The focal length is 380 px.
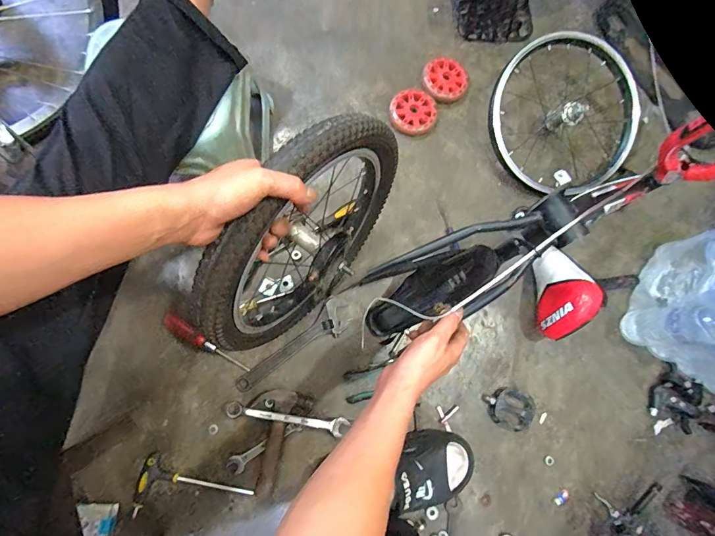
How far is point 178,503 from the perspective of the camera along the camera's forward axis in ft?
2.150

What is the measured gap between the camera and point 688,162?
663 mm

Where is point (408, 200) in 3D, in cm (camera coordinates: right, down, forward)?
(10.7, -14.2, 80.9)

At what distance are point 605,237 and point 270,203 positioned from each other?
2.363 feet

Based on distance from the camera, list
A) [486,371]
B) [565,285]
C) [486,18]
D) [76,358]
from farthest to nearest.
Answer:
1. [486,18]
2. [486,371]
3. [565,285]
4. [76,358]

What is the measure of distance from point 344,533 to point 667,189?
0.988m

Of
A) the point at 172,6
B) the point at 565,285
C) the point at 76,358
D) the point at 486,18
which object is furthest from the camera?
the point at 486,18

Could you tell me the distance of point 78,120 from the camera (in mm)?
445

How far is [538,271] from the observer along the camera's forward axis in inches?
29.16

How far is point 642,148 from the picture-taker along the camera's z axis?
865 millimetres

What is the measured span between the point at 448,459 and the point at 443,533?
15.0 cm

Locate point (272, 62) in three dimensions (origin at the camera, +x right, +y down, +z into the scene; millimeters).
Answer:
(-187, -456, 853)

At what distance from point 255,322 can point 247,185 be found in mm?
276

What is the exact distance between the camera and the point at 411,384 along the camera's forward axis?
0.440 meters

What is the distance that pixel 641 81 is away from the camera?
88.5 cm

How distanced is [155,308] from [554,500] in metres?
0.821

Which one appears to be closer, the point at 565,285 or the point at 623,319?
the point at 565,285

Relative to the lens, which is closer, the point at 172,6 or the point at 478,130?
the point at 172,6

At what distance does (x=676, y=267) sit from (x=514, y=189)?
13.04 inches

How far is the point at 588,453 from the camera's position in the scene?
0.729 meters

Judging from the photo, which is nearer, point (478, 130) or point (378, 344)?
point (378, 344)

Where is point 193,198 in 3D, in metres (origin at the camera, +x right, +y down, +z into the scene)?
(-0.146, -0.062, 0.344)

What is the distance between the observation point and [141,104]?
0.482 m
